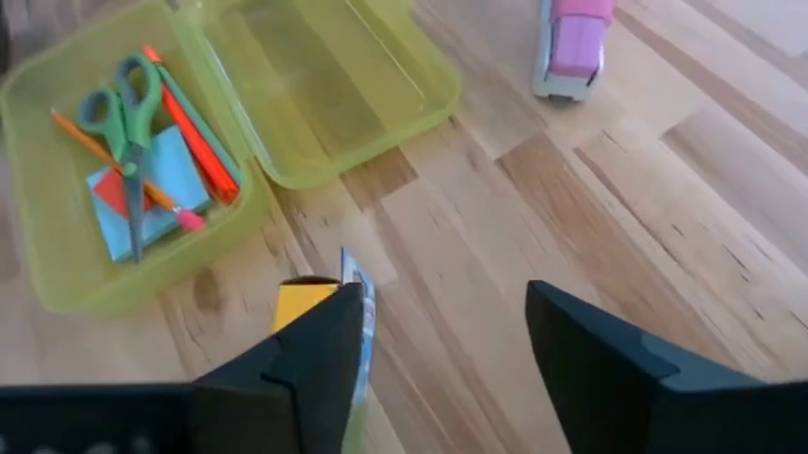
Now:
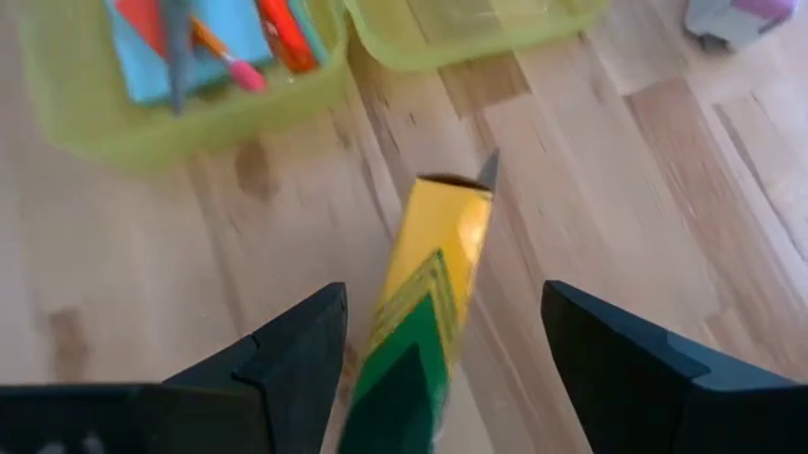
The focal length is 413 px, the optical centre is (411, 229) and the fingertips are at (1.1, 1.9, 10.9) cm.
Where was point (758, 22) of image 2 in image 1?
[583, 79]
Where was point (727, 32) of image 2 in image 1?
[566, 90]
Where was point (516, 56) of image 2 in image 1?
[402, 149]
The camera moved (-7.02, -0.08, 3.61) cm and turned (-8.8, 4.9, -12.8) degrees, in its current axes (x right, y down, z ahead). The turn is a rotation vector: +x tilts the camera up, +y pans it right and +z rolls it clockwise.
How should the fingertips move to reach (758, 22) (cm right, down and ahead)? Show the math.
In image 1: (583, 79)
Lens distortion: small
Corrected for the turn = (583, 79) rotated by (8.8, -4.9, 12.8) degrees = (589, 50)
Shift in x = 589 − 758 = -169 px
Pixels from centre = 589 − 411 = 178 px
Depth = (focal length × move right − pixels from centre × move ahead) / shift = (413 × (-7.02) − 178 × 3.61) / (-169) = (-2899.26 − 642.58) / (-169) = -3541.84 / (-169) = 21.0 cm
Right of the camera ≈ 17.8 cm
Down from the camera ≈ -10.7 cm
Offset = (right, down, depth) − fingertips = (17.8, -10.7, 21.0) − (1.1, 1.9, 10.9) = (16.7, -12.6, 10.1) cm
If I closed now, would that point be between the fingertips? no
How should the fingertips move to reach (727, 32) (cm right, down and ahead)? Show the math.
In image 1: (566, 90)
Lens distortion: small
Corrected for the turn = (566, 90) rotated by (8.8, -4.9, 12.8) degrees = (569, 57)
Shift in x = 569 − 727 = -158 px
Pixels from centre = 569 − 411 = 158 px
Depth = (focal length × move right − pixels from centre × move ahead) / shift = (413 × (-7.02) − 158 × 3.61) / (-158) = (-2899.26 − 570.38) / (-158) = -3469.64 / (-158) = 22.0 cm
Right of the camera ≈ 17.1 cm
Down from the camera ≈ -10.7 cm
Offset = (right, down, depth) − fingertips = (17.1, -10.7, 22.0) − (1.1, 1.9, 10.9) = (16.0, -12.6, 11.1) cm
If I closed now, would that point be between the fingertips? no
